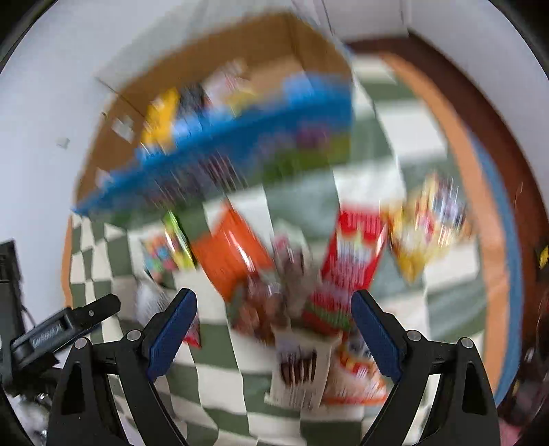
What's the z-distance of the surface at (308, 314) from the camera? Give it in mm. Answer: 208mm
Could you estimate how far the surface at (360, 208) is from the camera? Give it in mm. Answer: 207mm
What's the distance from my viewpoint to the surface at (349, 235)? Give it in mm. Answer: 205mm
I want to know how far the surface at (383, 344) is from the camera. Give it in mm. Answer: 74mm
